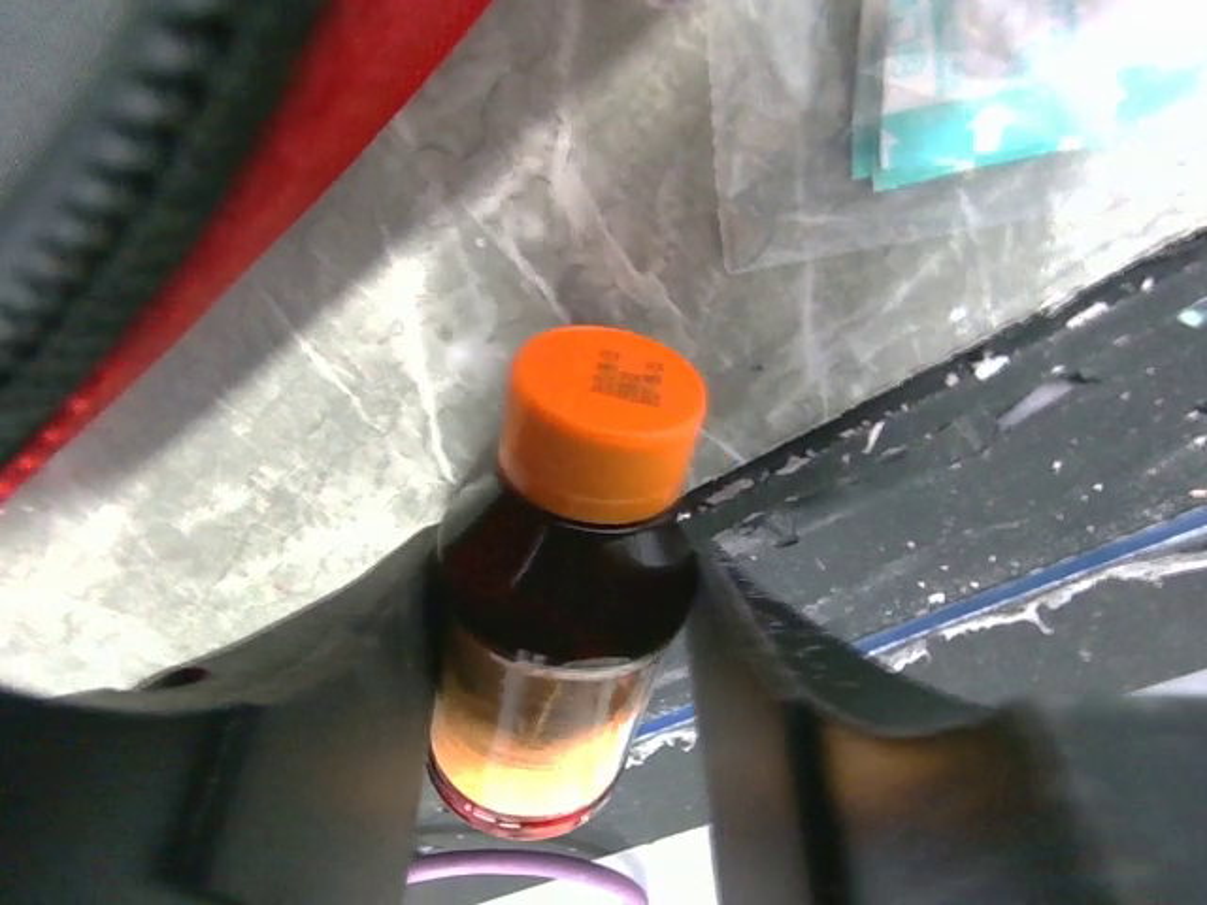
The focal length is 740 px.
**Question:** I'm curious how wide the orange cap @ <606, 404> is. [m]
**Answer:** 0.027 m.

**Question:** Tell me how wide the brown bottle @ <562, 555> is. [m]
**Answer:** 0.043 m.

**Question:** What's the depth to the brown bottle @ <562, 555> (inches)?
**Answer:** 4.4 in.

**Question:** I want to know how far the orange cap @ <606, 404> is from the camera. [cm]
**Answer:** 10.3 cm.

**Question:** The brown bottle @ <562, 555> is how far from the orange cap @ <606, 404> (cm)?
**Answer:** 2.4 cm.

